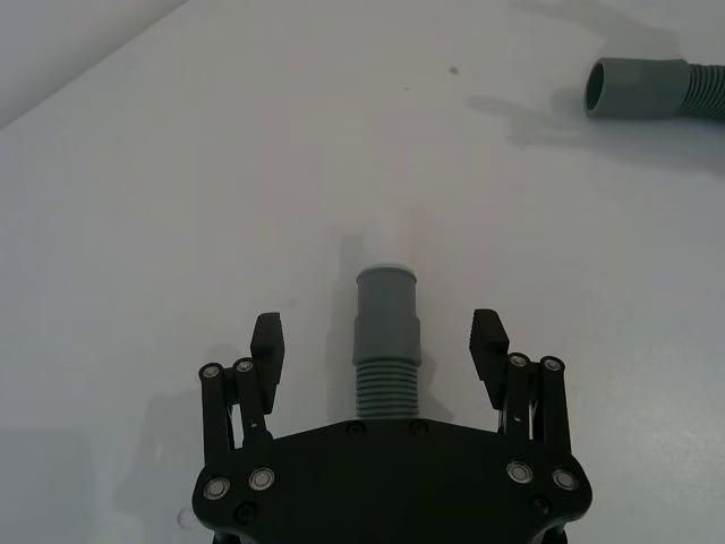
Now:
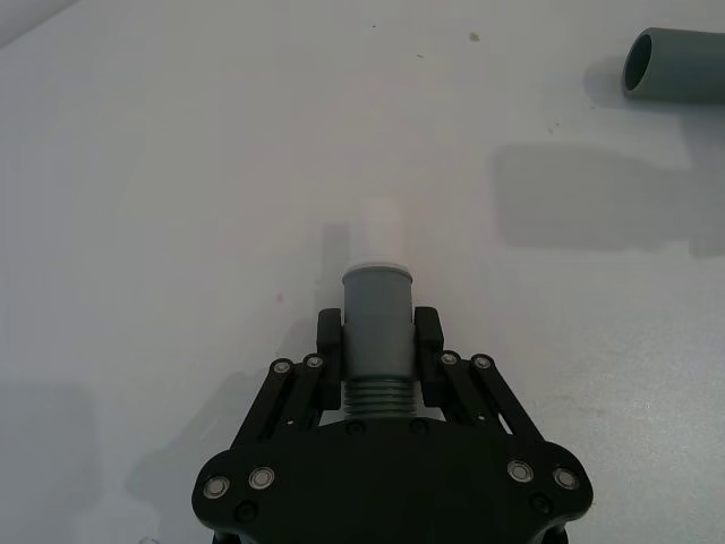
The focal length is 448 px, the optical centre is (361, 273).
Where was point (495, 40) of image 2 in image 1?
[472, 73]
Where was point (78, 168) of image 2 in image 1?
[121, 198]
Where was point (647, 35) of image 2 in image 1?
[600, 64]
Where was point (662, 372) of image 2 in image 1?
[626, 350]
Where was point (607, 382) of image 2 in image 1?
[578, 360]
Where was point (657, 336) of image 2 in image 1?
[621, 320]
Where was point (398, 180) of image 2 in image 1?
[392, 197]
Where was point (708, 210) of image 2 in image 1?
[664, 211]
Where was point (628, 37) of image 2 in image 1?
[588, 65]
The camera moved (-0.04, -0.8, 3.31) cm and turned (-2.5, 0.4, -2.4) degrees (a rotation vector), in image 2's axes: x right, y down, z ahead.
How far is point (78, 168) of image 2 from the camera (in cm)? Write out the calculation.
In image 1: (121, 198)
Lens distortion: small
With the camera's turn undone = (121, 198) rotated by (2.5, -0.4, 2.4) degrees = (119, 167)
Shift in x = 119 − 78 = 41 px
Pixels from centre = 119 − 361 = -242 px
Depth = (focal length × move right − pixels from centre × move ahead) / shift = (448 × (-0.04) − (-242) × 3.31) / 41 = (-17.92 − (-801.02)) / 41 = 783.1 / 41 = 19.1 cm
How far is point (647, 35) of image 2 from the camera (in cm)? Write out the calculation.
In image 1: (600, 64)
Lens distortion: small
With the camera's turn undone = (600, 64) rotated by (2.5, -0.4, 2.4) degrees = (610, 51)
Shift in x = 610 − 647 = -37 px
Pixels from centre = 610 − 361 = 249 px
Depth = (focal length × move right − pixels from centre × move ahead) / shift = (448 × (-0.04) − 249 × 3.31) / (-37) = (-17.92 − 824.19) / (-37) = -842.11 / (-37) = 22.8 cm
